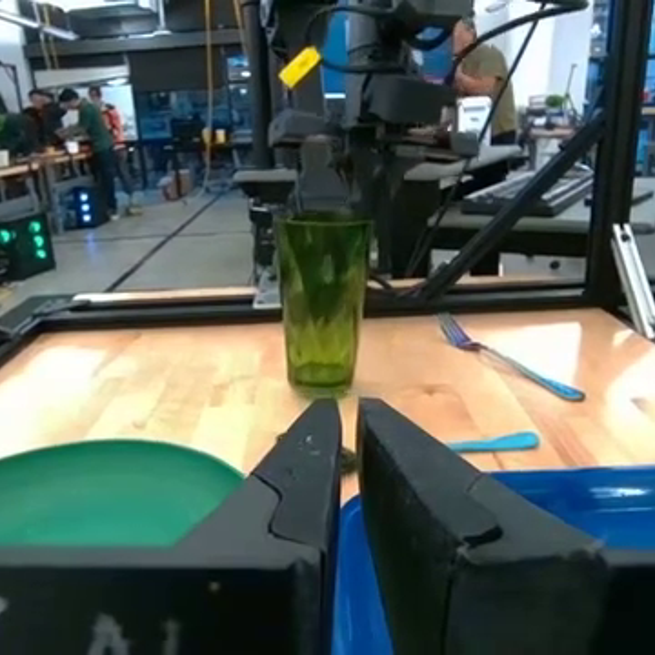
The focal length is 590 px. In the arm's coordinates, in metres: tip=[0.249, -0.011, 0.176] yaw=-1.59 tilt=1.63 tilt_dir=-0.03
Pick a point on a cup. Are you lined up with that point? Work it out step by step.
Cup: pixel (321, 237)
Where the gripper would land, going straight down: below the image
Gap right in the image ≈ 0.013 m
Gap up in the image ≈ 0.401 m
Image right, in the arm's axes = (cos(yaw), sin(yaw)) = (cos(-1.59), sin(-1.59)) = (-0.019, -1.000)
Image up, in the arm's axes = (-sin(yaw), cos(yaw)) = (1.000, -0.019)
Move = gap right * image right + gap up * image up = 0.013 * (-0.019, -1.000) + 0.401 * (1.000, -0.019) = (0.401, -0.021) m
New position = tip + move = (0.249, -0.011) + (0.401, -0.021) = (0.650, -0.032) m
Distance to move = sqrt(0.401^2 + (-0.021)^2) = 0.402 m
Lined up (within 0.02 m)? 0.402 >= 0.02, so no
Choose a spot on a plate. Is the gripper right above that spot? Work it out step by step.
Plate: pixel (91, 492)
Where the gripper would land, going straight down: below the image
Gap right in the image ≈ -0.160 m
Gap up in the image ≈ 0.263 m
Image right, in the arm's axes = (cos(yaw), sin(yaw)) = (cos(-1.59), sin(-1.59)) = (-0.019, -1.000)
Image up, in the arm's axes = (-sin(yaw), cos(yaw)) = (1.000, -0.019)
Move = gap right * image right + gap up * image up = -0.160 * (-0.019, -1.000) + 0.263 * (1.000, -0.019) = (0.266, 0.155) m
New position = tip + move = (0.249, -0.011) + (0.266, 0.155) = (0.515, 0.144) m
Distance to move = sqrt(0.266^2 + 0.155^2) = 0.308 m
Lined up (within 0.02 m)? 0.308 >= 0.02, so no
